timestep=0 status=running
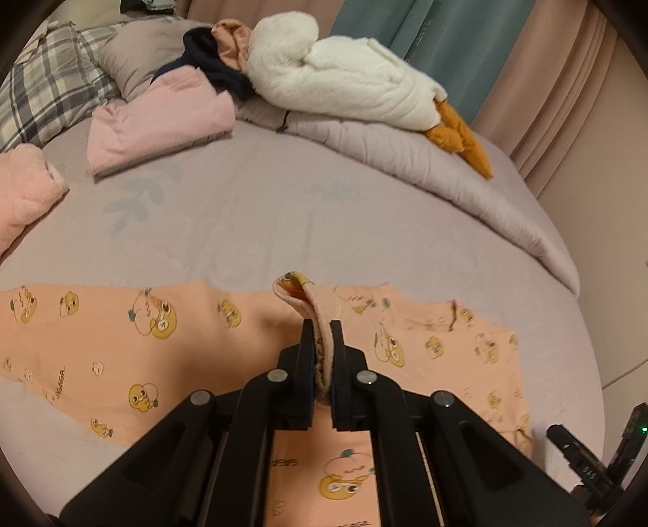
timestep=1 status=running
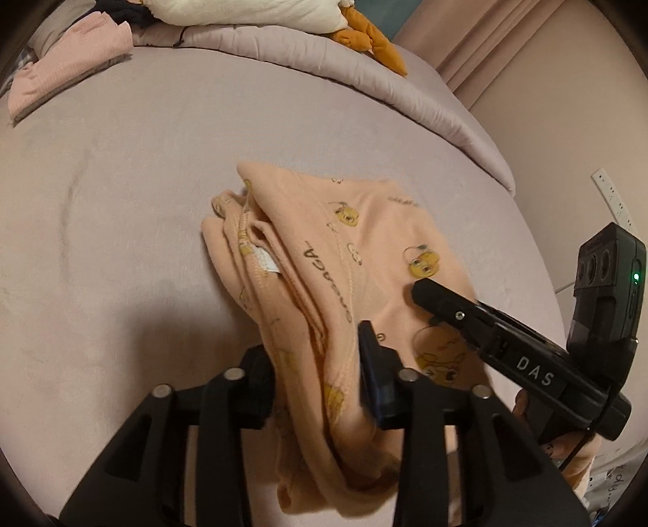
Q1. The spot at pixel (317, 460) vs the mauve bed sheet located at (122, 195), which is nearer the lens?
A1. the spot at pixel (317, 460)

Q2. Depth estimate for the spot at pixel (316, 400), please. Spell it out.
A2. eight centimetres

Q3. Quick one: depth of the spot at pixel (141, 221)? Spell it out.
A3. fourteen centimetres

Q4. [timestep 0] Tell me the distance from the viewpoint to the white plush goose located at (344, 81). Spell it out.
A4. thirty-five centimetres

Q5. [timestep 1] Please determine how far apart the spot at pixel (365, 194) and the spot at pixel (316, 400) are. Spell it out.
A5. sixteen centimetres

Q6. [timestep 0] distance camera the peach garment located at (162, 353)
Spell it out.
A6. fifteen centimetres

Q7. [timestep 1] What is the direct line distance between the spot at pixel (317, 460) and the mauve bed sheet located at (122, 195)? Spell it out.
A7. twenty-one centimetres

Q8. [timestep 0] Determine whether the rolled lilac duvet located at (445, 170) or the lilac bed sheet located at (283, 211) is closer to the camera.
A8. the lilac bed sheet

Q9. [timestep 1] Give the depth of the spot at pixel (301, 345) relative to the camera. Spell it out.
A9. nine centimetres

